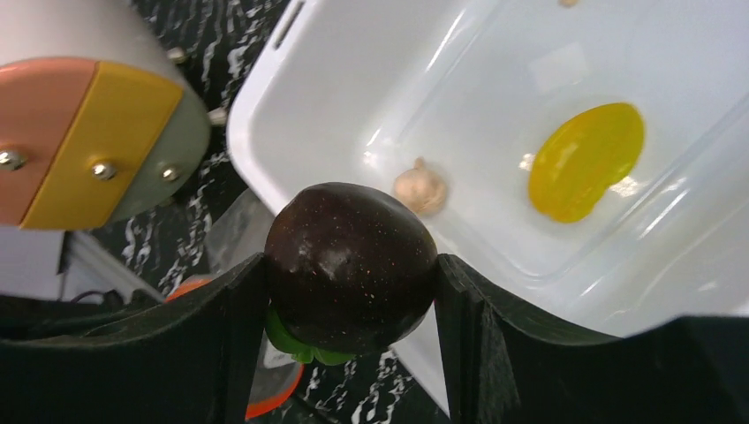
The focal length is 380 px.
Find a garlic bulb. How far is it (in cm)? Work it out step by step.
Position in the image: (420, 188)
Opposite edges: (404, 172), (441, 210)
Size in the image = sqrt((441 - 404)^2 + (210 - 172)^2) = 53 px
Real size ≈ 4.9 cm
Depth = focal length * real size / size in the image = 380 * 4.9 / 53 = 35.1 cm
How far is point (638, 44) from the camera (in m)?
0.292
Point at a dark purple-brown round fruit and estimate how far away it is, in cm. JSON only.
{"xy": [350, 261], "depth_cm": 11.6}
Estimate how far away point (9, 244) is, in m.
0.631
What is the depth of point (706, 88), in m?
0.274
